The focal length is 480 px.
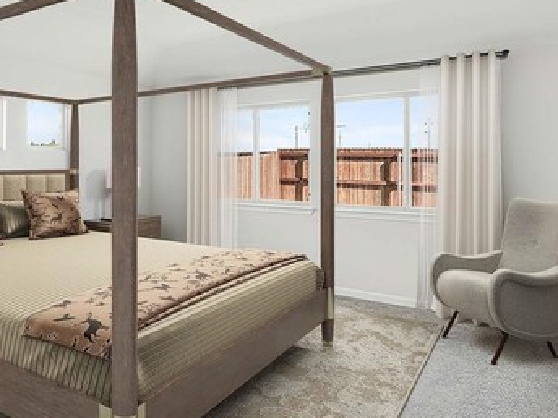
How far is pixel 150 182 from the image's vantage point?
575cm

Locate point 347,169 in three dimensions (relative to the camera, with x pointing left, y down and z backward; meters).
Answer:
(-0.63, -0.40, -4.81)

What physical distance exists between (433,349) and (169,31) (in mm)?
3389

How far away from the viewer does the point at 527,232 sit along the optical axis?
385 cm

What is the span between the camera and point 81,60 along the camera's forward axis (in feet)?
14.8

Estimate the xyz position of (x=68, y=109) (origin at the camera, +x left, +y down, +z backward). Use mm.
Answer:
(2164, -1026, -4614)

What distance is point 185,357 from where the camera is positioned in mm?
2056

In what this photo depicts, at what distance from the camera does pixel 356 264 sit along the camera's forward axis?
4.79 metres

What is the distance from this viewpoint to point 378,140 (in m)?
4.71

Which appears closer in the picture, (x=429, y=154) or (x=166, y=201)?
(x=429, y=154)

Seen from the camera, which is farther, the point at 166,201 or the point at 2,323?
the point at 166,201

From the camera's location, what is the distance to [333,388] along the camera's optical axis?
2881 millimetres

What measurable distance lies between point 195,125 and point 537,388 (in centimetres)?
366

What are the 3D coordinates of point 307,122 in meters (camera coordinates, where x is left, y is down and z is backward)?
(-0.27, -0.90, -4.99)

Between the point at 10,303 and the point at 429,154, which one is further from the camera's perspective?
the point at 429,154

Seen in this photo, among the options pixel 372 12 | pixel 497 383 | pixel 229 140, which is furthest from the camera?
pixel 229 140

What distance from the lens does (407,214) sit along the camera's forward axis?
460 cm

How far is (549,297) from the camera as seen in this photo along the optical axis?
3334mm

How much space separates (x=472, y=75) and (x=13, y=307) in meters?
3.72

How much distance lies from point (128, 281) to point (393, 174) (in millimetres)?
3498

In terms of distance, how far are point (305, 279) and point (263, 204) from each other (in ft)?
6.74

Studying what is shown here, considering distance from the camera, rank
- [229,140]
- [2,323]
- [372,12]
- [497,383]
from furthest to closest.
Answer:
[229,140], [372,12], [497,383], [2,323]

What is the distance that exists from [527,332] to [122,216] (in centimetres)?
277
